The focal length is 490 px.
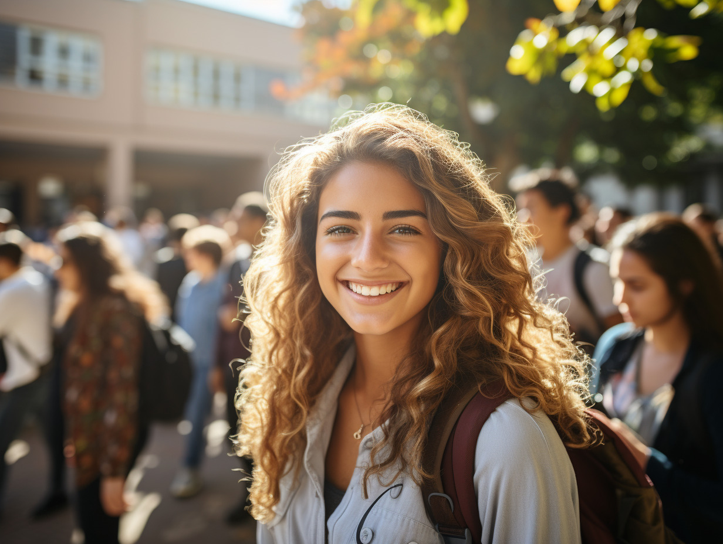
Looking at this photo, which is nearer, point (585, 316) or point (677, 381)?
point (677, 381)

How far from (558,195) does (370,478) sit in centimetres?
278

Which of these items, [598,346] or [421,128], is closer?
[421,128]

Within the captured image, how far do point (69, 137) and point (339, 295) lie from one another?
18306mm

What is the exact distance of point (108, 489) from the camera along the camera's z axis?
2.65 metres

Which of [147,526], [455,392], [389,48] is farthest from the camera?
[389,48]

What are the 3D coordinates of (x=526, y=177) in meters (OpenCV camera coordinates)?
(1.32, -0.76, 3.96)

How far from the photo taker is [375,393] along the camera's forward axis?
5.53 ft

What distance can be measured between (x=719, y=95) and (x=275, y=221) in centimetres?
712

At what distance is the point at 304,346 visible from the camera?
1810 mm

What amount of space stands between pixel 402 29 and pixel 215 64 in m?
14.7

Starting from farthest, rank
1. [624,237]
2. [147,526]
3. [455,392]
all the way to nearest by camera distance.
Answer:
[147,526]
[624,237]
[455,392]

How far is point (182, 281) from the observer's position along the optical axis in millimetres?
6586

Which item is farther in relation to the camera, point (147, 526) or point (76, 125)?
point (76, 125)

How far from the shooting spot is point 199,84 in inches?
722

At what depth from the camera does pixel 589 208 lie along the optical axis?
7.01 meters

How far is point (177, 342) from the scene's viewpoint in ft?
11.2

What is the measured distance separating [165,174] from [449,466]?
25.0 metres

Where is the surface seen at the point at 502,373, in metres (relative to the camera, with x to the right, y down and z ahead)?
(0.38, 0.27, 1.34)

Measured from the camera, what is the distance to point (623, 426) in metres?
1.97

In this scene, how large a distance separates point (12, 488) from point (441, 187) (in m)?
4.86

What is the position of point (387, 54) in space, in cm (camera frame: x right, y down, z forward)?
(33, -284, 644)

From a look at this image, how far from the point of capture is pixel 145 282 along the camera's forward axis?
3.27 metres
